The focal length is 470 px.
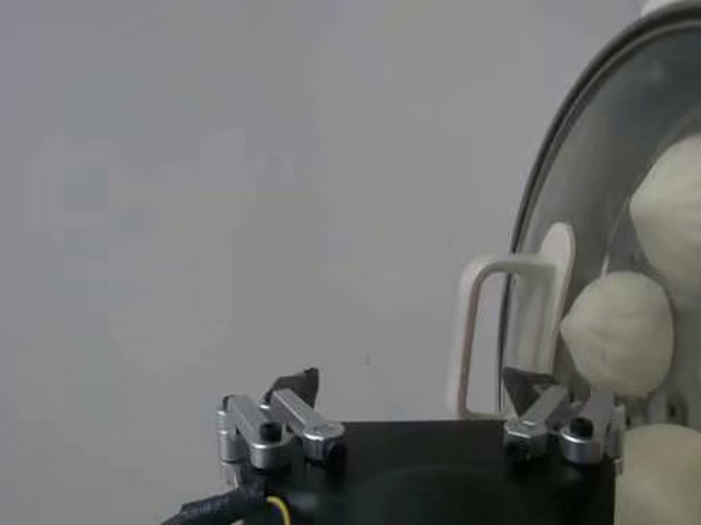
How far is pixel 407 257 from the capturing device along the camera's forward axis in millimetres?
565

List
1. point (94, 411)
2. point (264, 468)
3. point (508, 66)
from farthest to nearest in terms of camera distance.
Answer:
point (94, 411) → point (508, 66) → point (264, 468)

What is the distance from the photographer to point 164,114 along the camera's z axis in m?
0.572

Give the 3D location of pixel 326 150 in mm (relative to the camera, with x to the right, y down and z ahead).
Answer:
(-28, -132, 564)

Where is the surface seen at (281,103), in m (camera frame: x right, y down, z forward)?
(-0.080, -0.187, 0.565)

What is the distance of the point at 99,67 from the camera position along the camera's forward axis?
573mm

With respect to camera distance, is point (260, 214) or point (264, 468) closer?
point (264, 468)

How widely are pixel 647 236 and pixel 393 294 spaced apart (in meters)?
0.353

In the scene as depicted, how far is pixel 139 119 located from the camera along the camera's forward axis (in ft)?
1.883

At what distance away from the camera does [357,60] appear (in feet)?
1.829

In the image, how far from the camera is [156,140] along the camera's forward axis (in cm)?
57.4

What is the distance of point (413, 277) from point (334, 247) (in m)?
0.101

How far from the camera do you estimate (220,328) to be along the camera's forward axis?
58.1 cm

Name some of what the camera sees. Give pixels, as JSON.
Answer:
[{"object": "cover", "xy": [568, 171]}, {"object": "handle", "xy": [504, 335]}]

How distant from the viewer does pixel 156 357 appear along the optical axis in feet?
1.928

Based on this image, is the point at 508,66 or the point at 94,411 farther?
the point at 94,411

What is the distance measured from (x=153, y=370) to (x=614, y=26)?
69.0cm

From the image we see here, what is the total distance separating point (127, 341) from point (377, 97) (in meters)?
0.421
